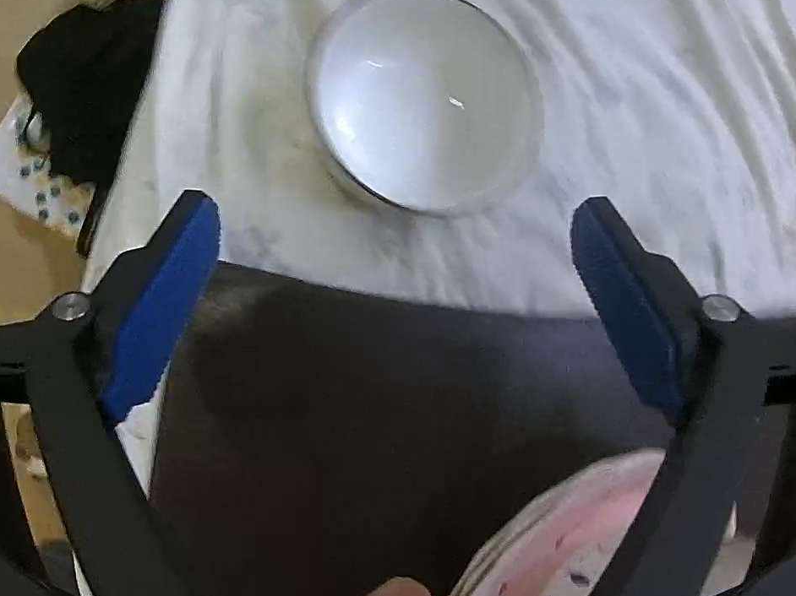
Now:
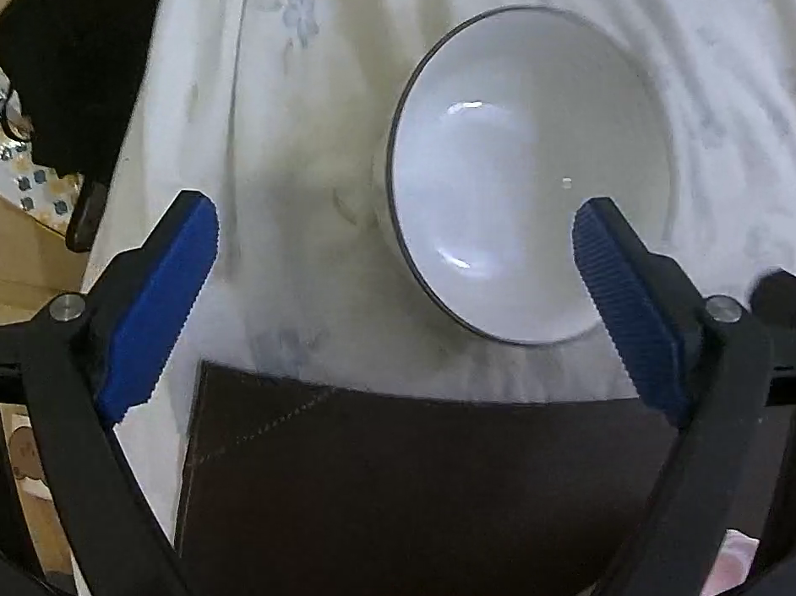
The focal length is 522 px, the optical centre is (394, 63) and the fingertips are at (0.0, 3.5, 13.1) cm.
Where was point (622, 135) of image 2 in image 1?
[497, 80]
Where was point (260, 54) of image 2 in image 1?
[234, 33]
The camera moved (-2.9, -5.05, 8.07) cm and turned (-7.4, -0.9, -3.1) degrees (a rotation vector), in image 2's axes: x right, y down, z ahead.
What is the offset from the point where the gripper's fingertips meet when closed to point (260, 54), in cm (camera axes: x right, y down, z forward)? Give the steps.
Match in image 1: (234, 33)
Lens distortion: small
Corrected for the turn = (234, 33) rotated by (7.4, 0.9, 3.1) degrees = (244, -44)
Parallax in y = -44 - 54 = -98 px
Pixels from centre = -44 - 63 = -107 px
Depth = (focal length · move down - pixels from centre · move ahead) / parallax = (522 · (-5.05) - (-107) · 8.07) / (-98) = (-2636.1 - (-863.49)) / (-98) = -1772.61 / (-98) = 18.1 cm
Right of the camera = (x - centre x) · depth / focal length = (260 - 394) · 18.1 / 522 = -4.6 cm
Down from the camera = (y - centre y) · depth / focal length = (54 - 63) · 18.1 / 522 = -0.3 cm
From the fingertips = (right, down, depth) - fingertips = (-4.6, -0.3, 18.1) - (0.0, 3.5, 13.1) = (-4.6, -3.8, 5.0) cm
Between the fingers? no
